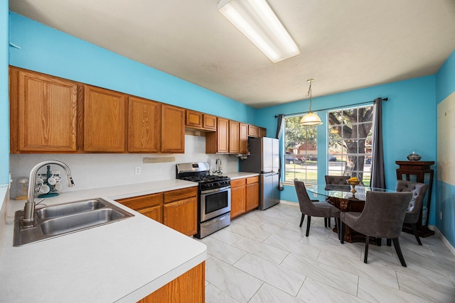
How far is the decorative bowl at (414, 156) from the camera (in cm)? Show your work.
Edge pixels: (406, 156), (421, 156)
True span ≈ 25.4 cm
Span in the image = 421 - 406 = 15 px
Focal length ≈ 180 px
Distance = focal length · true span / span in the image = 180 · 25.4 / 15 = 304.8 cm
